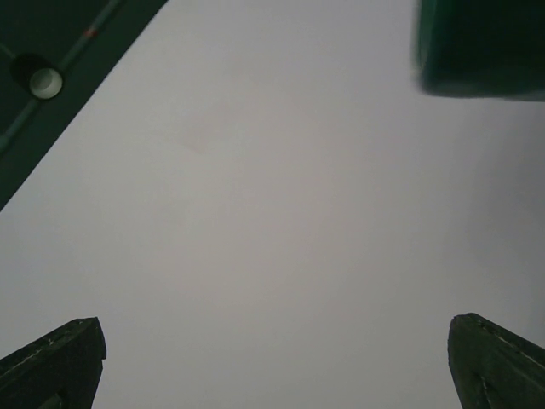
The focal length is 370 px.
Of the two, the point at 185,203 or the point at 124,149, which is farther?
the point at 124,149

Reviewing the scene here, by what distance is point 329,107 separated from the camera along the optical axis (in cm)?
57.3

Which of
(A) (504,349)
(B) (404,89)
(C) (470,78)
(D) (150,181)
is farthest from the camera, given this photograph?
(D) (150,181)

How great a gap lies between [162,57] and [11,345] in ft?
1.81

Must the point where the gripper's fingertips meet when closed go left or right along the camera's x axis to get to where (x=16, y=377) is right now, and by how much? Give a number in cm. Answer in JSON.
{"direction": "left", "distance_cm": 4.7}

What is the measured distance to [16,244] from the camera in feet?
2.08

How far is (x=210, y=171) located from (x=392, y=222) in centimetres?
28.5

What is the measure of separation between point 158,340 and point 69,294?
178 millimetres

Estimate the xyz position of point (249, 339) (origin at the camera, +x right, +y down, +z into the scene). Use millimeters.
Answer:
(-32, 188, 514)

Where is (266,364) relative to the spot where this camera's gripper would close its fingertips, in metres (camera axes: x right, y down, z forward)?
(-0.008, 0.184, 0.407)

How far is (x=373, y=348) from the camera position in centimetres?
48.2

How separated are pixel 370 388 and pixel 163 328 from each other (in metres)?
0.30

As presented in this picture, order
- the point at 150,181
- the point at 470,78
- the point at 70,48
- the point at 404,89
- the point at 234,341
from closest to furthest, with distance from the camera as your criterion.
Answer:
1. the point at 470,78
2. the point at 234,341
3. the point at 404,89
4. the point at 150,181
5. the point at 70,48

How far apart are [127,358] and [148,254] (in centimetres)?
15.6

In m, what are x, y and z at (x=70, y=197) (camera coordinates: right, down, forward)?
(-0.352, -0.013, 0.632)

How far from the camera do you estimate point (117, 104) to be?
661 mm

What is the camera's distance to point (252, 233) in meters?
0.55

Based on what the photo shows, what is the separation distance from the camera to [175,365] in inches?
20.72

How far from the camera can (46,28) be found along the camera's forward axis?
2023mm

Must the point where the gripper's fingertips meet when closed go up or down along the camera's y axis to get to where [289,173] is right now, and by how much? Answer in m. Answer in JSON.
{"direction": "up", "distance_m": 0.081}

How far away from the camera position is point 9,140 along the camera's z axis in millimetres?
2049

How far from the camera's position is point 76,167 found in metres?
0.65

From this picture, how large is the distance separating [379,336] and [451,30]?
1.387ft

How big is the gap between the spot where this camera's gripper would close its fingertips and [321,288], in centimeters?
42.8

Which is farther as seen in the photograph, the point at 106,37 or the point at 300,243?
the point at 106,37

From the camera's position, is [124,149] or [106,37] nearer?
[124,149]

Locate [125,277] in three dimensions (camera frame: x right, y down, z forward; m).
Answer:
(-0.231, 0.114, 0.573)
